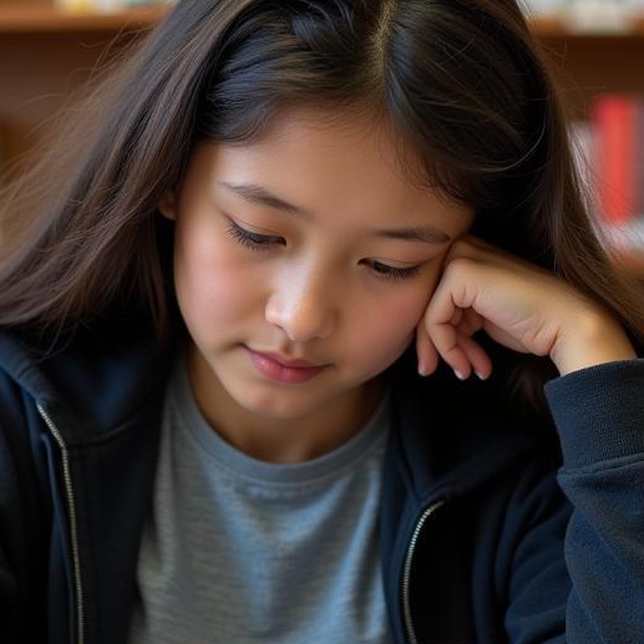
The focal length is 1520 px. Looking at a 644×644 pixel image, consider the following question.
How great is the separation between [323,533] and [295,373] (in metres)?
0.23

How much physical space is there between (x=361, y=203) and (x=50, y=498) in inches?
14.5

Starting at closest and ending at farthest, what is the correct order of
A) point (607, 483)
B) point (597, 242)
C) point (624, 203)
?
1. point (607, 483)
2. point (597, 242)
3. point (624, 203)

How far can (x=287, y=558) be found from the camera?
4.32 feet

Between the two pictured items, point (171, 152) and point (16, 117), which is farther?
point (16, 117)

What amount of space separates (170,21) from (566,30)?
1.66 meters

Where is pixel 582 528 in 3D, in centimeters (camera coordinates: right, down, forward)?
(18, 15, 106)

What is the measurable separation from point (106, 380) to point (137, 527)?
0.13 m

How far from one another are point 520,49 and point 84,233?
0.38 m

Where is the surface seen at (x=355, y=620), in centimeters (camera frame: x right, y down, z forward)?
(3, 26, 130)

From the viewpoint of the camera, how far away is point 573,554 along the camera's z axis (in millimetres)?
1056

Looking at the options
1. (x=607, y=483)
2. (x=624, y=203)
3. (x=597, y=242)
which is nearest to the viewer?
(x=607, y=483)

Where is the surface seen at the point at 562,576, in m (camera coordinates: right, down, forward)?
(0.19, 0.20, 1.19)

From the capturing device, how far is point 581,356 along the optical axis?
1146 millimetres

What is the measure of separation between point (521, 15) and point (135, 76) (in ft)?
1.02

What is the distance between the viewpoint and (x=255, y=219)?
3.59 feet

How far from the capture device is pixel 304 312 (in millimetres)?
1082

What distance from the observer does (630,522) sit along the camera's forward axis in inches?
40.6

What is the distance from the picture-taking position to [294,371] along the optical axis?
1.15 m

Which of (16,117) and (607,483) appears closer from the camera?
(607,483)

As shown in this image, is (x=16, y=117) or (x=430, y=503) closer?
(x=430, y=503)

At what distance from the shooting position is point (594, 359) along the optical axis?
44.9 inches

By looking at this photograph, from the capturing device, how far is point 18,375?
1.21 m
